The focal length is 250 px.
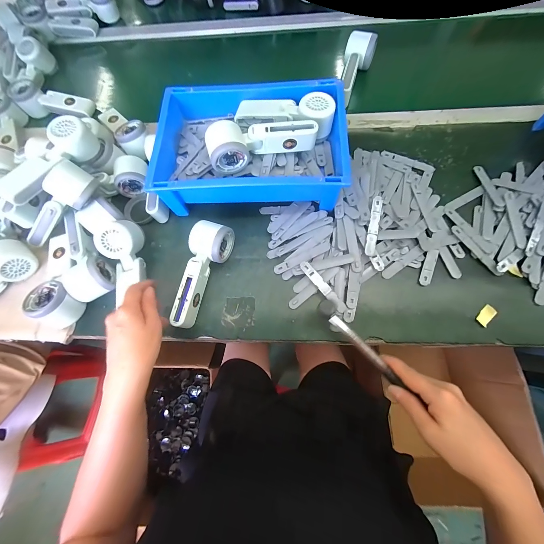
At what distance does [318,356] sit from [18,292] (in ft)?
1.958

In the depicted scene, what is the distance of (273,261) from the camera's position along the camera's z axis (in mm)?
412

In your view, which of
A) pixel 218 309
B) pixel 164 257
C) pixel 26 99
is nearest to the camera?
pixel 218 309

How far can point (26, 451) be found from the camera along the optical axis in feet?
2.225

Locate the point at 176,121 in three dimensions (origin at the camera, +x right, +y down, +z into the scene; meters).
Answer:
(-0.172, -0.269, 0.446)

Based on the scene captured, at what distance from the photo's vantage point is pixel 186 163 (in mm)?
414

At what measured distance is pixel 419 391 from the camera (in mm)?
275

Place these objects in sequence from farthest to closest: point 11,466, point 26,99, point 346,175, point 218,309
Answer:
point 11,466 > point 26,99 > point 218,309 > point 346,175

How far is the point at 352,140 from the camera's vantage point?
47.4 centimetres

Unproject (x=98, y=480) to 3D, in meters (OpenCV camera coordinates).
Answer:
(-0.194, 0.234, 0.279)

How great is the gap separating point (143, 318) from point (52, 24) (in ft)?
2.785

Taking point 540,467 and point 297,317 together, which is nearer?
point 297,317

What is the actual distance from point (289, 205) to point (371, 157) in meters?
0.177

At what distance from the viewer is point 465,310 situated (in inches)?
14.29

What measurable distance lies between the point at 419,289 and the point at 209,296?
1.066 feet

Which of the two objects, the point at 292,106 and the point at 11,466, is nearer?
the point at 292,106

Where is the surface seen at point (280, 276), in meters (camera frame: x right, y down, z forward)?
(0.014, 0.007, 0.402)

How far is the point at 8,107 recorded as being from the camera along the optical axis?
531 millimetres

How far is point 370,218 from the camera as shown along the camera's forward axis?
1.281ft

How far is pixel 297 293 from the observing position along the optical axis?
0.387 m

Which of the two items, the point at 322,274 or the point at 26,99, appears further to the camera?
the point at 26,99

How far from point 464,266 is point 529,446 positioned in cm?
42.4

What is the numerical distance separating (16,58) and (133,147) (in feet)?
1.439
